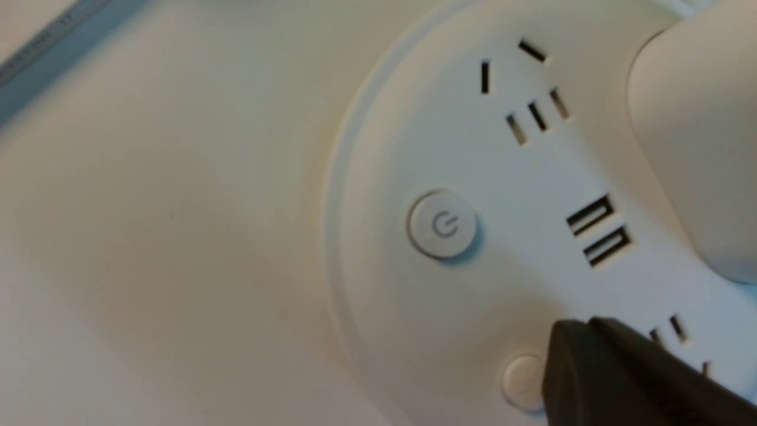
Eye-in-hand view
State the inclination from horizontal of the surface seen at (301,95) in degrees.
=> 0
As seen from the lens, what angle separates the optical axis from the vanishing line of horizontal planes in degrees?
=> 80
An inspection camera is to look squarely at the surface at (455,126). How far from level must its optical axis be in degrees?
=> 88
